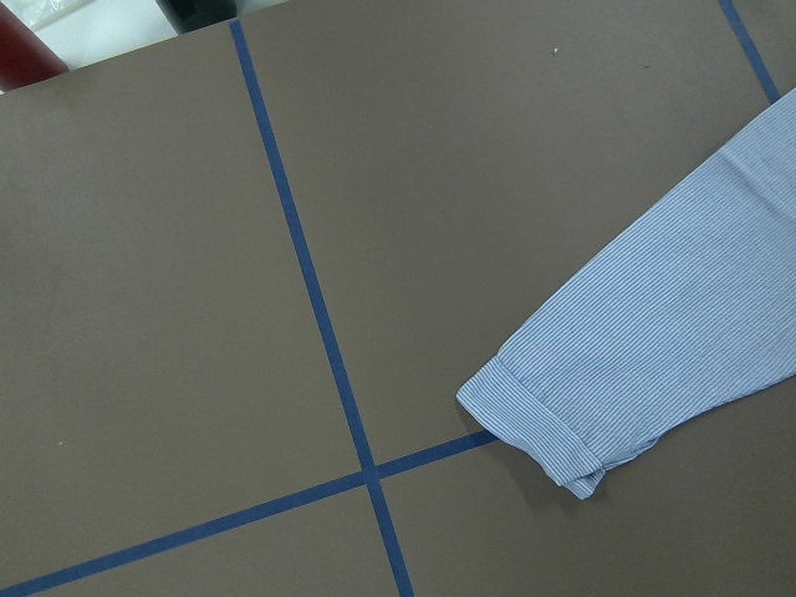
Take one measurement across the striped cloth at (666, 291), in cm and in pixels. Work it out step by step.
True size ≈ 14.9 cm
Opposite edges: (619, 237), (753, 391)
Size in pixels = √((753 − 619)² + (391 − 237)²) = 204 px
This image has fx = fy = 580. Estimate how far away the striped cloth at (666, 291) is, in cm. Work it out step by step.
Depth = focal length × true size ÷ size in pixels = 580 × 14.9 ÷ 204 = 42.4 cm
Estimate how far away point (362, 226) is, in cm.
46.2
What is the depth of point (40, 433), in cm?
44.3
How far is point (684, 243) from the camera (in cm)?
44.8
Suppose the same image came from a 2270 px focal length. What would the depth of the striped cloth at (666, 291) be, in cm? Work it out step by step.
Depth = focal length × true size ÷ size in pixels = 2270 × 14.9 ÷ 204 = 165.8 cm
